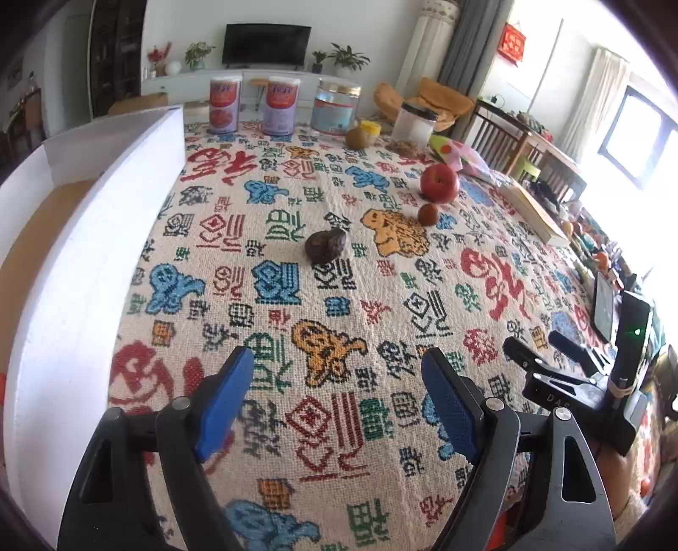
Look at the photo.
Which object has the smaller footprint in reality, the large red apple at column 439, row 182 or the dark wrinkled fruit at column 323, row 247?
dark wrinkled fruit
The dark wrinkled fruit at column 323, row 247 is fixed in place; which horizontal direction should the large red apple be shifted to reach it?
left
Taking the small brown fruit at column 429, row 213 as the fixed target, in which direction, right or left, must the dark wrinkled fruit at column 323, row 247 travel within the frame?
right
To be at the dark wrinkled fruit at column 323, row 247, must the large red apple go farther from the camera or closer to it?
closer
